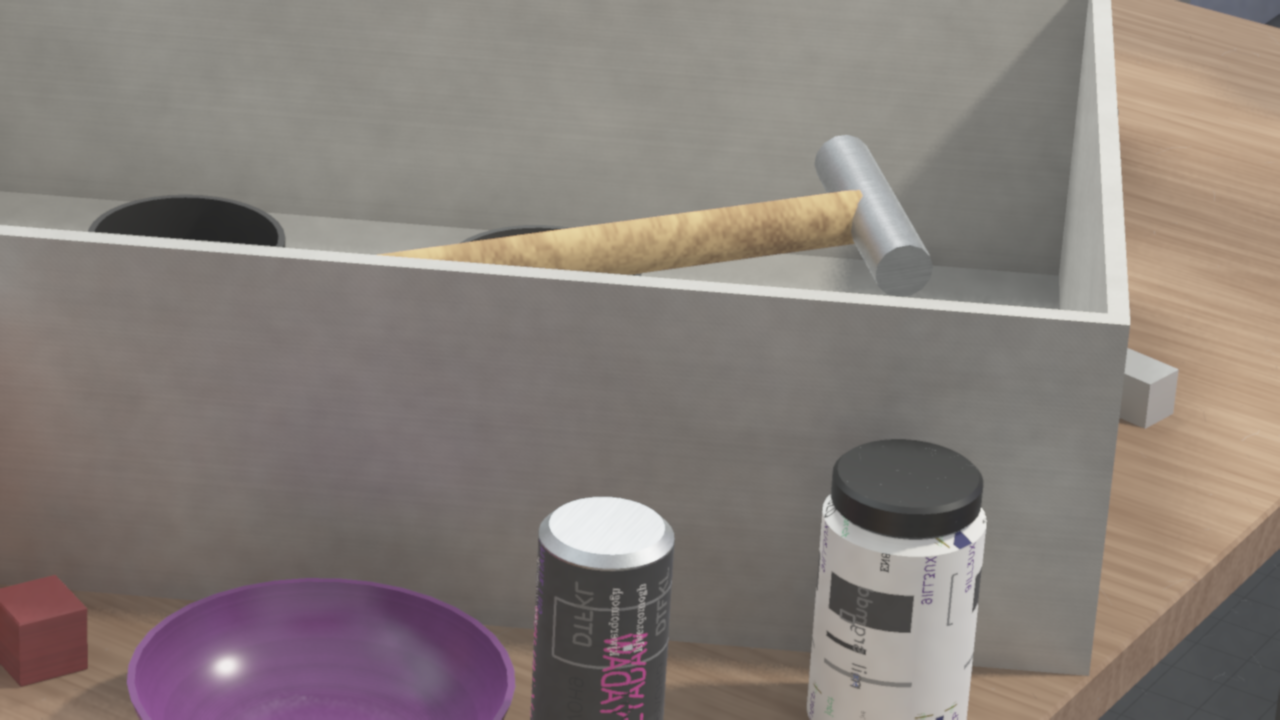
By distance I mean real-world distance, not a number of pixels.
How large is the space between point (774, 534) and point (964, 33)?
0.405 meters

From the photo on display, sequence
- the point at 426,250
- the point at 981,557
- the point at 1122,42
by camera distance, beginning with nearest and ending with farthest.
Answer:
the point at 981,557 → the point at 426,250 → the point at 1122,42

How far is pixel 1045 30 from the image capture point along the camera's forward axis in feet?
6.775

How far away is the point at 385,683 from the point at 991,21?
0.536 m

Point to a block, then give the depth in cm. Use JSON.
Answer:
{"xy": [42, 631], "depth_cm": 172.1}

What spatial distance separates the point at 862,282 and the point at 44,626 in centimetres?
55.1

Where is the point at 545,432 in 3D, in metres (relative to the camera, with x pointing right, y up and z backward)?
(-0.040, -0.031, -1.746)

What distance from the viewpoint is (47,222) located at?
6.961 feet

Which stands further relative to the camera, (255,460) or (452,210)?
(452,210)

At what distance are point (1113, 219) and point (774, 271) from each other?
0.349m

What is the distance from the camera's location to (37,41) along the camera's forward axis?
2.112m

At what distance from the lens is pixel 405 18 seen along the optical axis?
82.27 inches

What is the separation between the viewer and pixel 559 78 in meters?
2.098

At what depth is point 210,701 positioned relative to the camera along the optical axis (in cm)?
170.7

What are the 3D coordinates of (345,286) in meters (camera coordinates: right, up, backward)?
(-0.123, 0.031, -1.723)

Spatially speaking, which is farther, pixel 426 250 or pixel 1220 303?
pixel 1220 303

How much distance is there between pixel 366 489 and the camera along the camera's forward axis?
1766 millimetres

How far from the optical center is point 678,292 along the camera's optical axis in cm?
171.1
